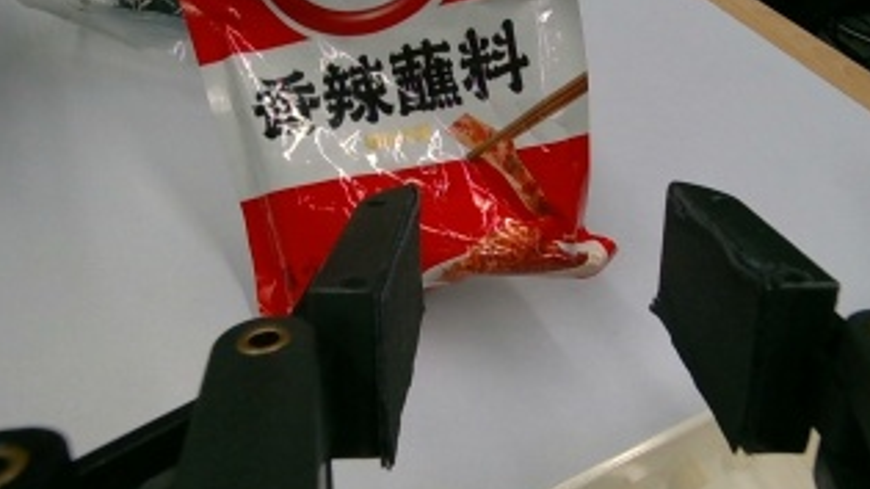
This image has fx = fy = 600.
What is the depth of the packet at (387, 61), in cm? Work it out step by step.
Real span ≈ 14.0 cm
Edge pixels: (207, 89), (581, 32)
Apparent span = √((581 − 207)² + (89 − 32)²) = 378 px
Depth = focal length × real span / apparent span = 600 × 14.0 / 378 = 22.2 cm
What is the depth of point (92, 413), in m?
0.222
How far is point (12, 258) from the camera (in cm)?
26.5
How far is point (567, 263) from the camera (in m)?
0.225
